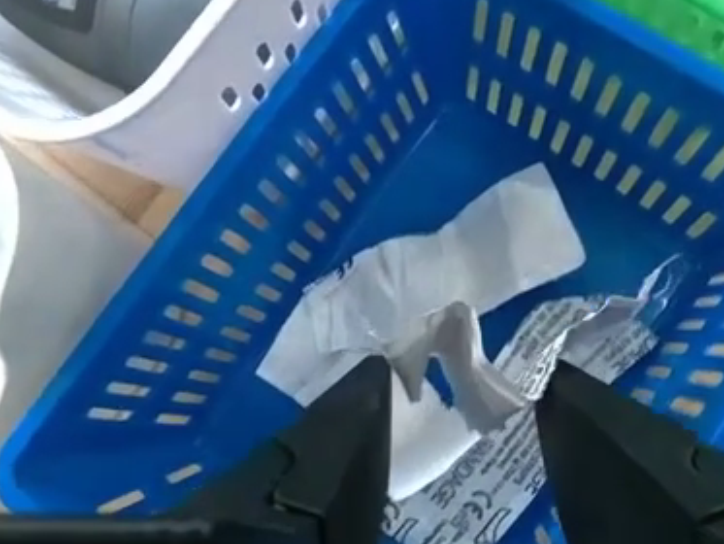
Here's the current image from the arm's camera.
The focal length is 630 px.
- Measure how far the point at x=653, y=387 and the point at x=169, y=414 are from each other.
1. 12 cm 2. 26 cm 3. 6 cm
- 1
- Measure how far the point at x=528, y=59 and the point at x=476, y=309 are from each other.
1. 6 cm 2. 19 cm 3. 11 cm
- 1
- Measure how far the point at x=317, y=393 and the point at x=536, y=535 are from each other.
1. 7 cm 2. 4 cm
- 1
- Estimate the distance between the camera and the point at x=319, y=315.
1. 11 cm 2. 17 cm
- 2
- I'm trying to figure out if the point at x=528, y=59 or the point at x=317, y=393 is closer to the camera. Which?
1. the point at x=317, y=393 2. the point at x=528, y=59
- 2
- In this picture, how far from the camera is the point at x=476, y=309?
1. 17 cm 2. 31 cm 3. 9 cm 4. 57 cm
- 1
